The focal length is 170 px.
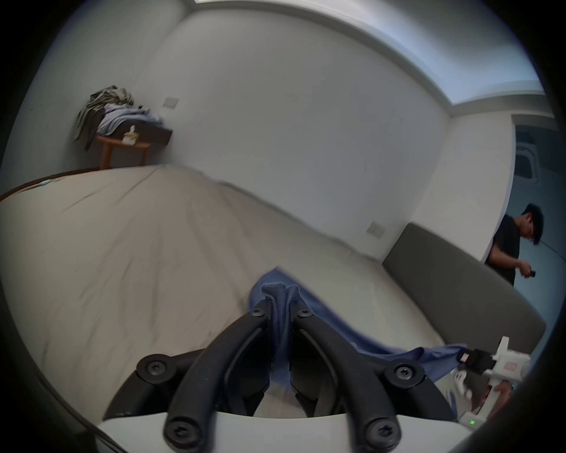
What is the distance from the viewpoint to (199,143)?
1175mm

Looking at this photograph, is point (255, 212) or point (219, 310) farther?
point (255, 212)

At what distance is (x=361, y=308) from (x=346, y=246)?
840 millimetres

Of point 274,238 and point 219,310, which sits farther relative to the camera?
point 274,238

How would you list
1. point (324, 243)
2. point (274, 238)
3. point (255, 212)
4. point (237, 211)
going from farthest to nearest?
point (324, 243), point (255, 212), point (237, 211), point (274, 238)

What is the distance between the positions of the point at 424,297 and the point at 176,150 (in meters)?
2.235

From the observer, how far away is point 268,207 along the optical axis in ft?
4.106

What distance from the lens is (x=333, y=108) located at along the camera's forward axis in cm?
105.8

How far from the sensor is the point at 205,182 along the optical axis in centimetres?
104.7

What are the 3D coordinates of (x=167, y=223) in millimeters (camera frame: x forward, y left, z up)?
(467, 379, 12)

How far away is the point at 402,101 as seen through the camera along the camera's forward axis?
0.968 meters

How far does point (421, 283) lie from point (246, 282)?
1.180 metres

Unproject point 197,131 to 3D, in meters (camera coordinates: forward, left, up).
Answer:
(1.141, 0.719, 0.805)

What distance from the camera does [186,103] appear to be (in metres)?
1.047

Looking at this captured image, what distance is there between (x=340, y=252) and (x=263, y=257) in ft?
2.267

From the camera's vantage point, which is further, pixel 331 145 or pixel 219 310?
pixel 331 145

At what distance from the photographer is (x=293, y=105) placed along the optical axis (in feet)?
3.506

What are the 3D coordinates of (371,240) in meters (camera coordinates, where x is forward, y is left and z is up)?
(1.381, -0.795, -0.121)

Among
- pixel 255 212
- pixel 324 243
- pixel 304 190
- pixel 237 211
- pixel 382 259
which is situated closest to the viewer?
pixel 237 211

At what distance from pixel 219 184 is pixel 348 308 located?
3.763ft

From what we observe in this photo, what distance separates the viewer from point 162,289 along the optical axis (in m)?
0.272

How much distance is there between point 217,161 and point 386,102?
1.524 metres

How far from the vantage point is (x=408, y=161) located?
3.742 ft
